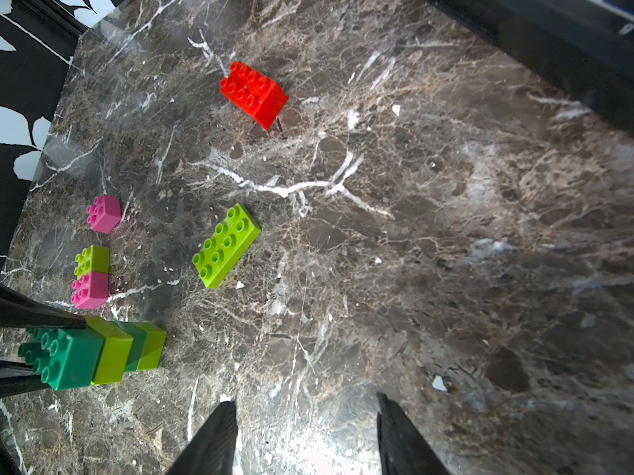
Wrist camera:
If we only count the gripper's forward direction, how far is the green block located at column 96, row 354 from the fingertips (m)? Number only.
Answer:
0.079
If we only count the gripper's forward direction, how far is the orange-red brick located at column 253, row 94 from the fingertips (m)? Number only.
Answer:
0.203
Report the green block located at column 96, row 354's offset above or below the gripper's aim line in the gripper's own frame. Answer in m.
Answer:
down 0.057
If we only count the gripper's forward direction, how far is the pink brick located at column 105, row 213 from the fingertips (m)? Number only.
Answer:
0.251
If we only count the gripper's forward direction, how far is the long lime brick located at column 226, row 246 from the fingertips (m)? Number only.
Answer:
0.138
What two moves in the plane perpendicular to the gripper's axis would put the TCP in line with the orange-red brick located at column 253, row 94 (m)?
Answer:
left 0.045 / up 0.096
